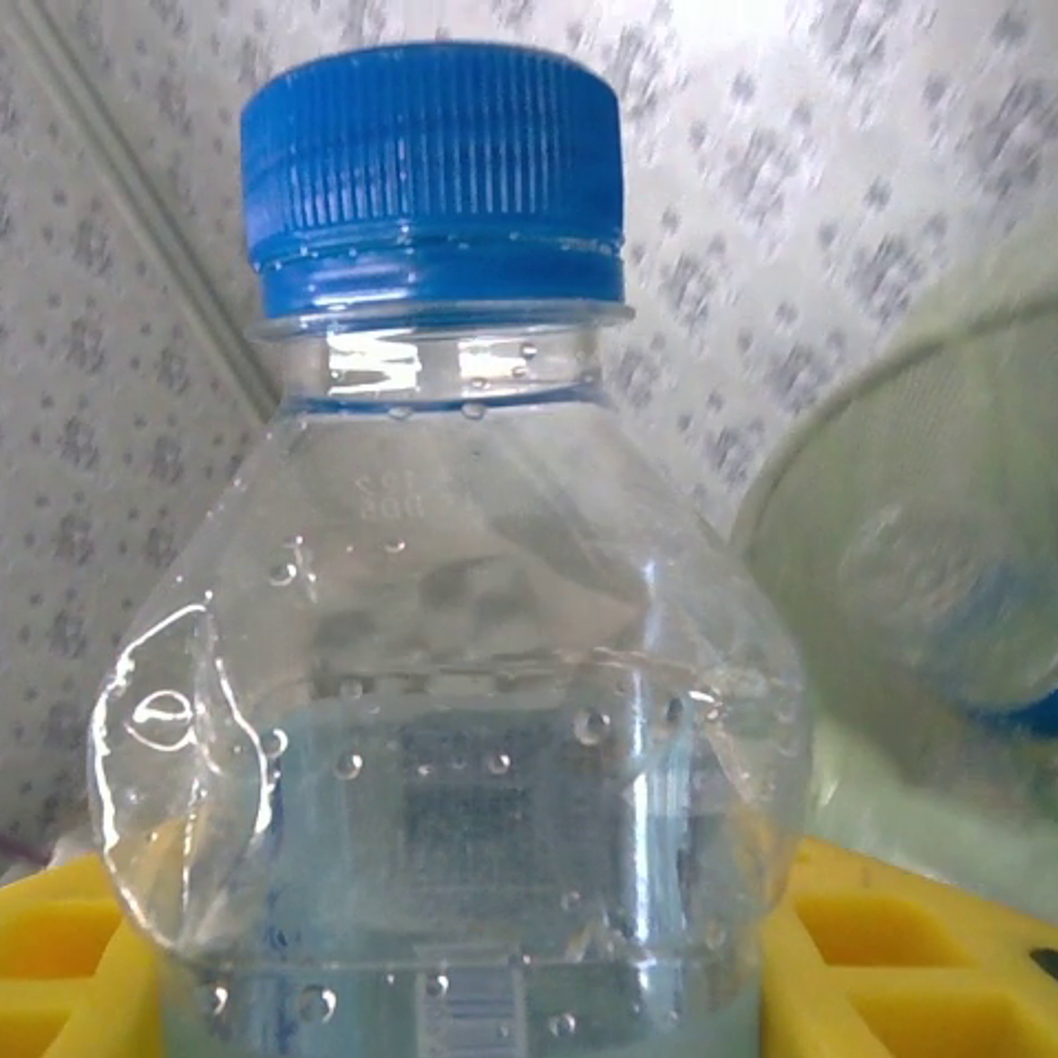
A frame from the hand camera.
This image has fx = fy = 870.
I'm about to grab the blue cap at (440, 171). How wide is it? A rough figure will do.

I'd estimate 2 cm.

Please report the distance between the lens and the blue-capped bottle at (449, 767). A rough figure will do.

Maybe 6 cm.

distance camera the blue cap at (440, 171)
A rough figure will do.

It's roughly 7 cm from the lens.

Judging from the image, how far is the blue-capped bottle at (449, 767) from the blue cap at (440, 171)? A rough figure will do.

Approximately 5 cm.

